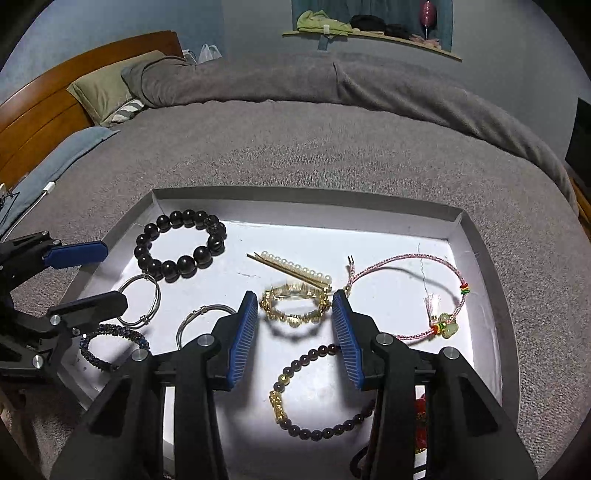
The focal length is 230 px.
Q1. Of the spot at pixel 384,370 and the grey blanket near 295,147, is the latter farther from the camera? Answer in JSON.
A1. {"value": true}

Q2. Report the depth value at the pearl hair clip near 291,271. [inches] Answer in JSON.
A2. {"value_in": 6.2}

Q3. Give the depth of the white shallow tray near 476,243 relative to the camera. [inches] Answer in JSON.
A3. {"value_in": 4.9}

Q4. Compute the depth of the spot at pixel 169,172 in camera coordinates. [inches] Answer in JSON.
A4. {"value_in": 11.7}

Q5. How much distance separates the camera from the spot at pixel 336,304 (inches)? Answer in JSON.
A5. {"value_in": 4.5}

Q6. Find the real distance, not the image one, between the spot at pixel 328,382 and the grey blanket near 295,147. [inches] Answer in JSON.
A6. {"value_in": 11.5}

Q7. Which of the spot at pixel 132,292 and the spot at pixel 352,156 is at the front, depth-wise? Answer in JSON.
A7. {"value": "spot at pixel 132,292"}

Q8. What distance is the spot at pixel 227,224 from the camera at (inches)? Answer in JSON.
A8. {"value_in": 7.8}

